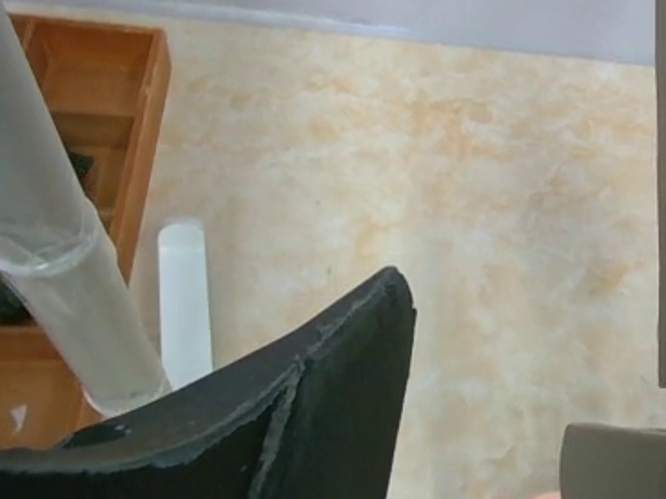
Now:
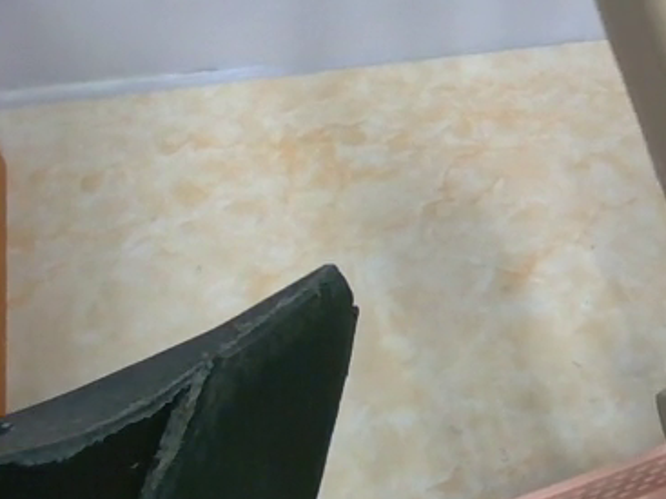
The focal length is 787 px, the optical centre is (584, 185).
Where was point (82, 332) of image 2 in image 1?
[205, 236]
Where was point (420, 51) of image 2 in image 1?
[557, 48]
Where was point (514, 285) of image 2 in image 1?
[601, 290]
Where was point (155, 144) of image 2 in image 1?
[302, 79]
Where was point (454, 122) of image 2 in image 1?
[575, 122]
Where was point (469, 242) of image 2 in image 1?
[566, 238]
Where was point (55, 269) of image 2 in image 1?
[193, 173]
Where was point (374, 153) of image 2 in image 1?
[496, 134]
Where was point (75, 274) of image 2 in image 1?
[209, 182]
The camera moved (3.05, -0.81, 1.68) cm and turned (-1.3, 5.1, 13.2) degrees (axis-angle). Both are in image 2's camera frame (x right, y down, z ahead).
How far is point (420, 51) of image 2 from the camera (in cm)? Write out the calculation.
Same point in image 1: (557, 48)
Lens distortion: small
With the camera's turn undone = (557, 48) rotated by (1.3, -5.1, -13.2) degrees = (454, 46)
Shift in x = 454 - 420 = 34 px
Pixels from centre = 454 - 584 = -130 px
Depth = (focal length × move right - pixels from centre × move ahead) / shift = (787 × 3.05 - (-130) × 1.68) / 34 = (2400.35 - (-218.4)) / 34 = 2618.75 / 34 = 77.0 cm
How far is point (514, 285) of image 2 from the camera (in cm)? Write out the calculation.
Same point in image 1: (601, 290)
Lens distortion: small
With the camera's turn undone = (601, 290) rotated by (1.3, -5.1, -13.2) degrees = (553, 273)
Shift in x = 553 - 514 = 39 px
Pixels from centre = 553 - 584 = -31 px
Depth = (focal length × move right - pixels from centre × move ahead) / shift = (787 × 3.05 - (-31) × 1.68) / 39 = (2400.35 - (-52.08)) / 39 = 2452.43 / 39 = 62.9 cm
